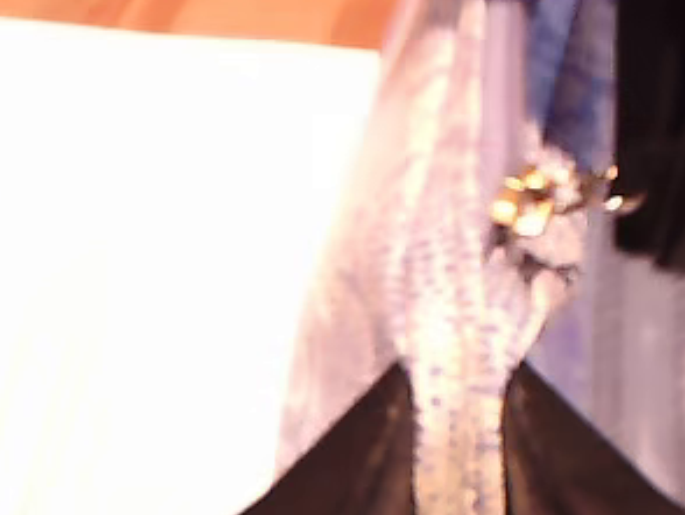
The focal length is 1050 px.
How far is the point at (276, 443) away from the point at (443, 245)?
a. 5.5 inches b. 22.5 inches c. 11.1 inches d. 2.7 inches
a. 5.5 inches

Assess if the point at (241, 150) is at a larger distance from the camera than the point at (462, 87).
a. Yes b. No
a. Yes

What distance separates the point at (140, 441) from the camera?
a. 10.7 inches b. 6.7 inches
a. 10.7 inches

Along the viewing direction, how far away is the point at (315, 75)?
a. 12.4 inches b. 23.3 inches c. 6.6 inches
a. 12.4 inches

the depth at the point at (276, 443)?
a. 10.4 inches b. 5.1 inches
a. 10.4 inches

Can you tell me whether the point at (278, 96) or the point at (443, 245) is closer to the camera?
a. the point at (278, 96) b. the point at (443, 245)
b. the point at (443, 245)

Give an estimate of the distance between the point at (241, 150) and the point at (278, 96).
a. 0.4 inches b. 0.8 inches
b. 0.8 inches

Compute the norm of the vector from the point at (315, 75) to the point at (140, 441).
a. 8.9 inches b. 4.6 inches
b. 4.6 inches

